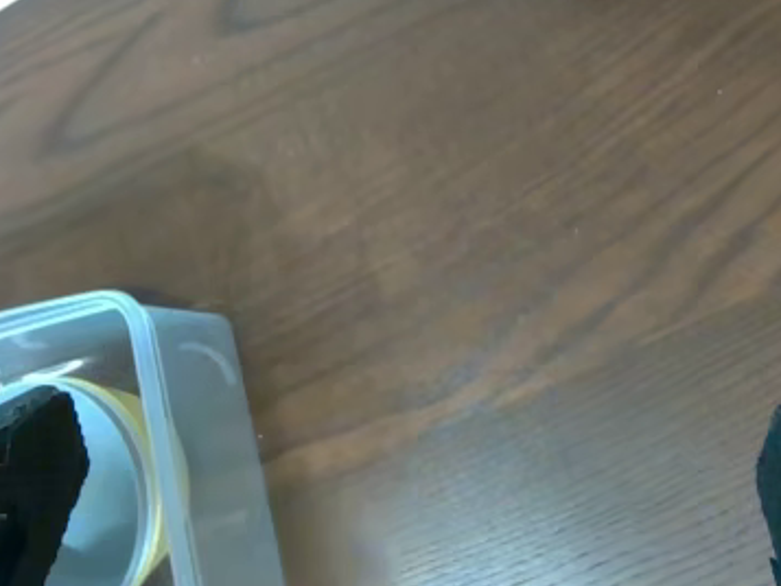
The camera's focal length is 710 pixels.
Distance from the fingertips to the container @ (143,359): 22 cm.
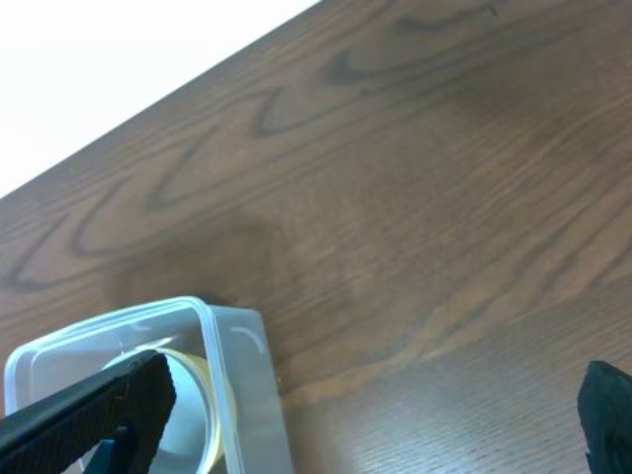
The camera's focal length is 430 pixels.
Distance from the fingertips to the container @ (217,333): 23 cm.
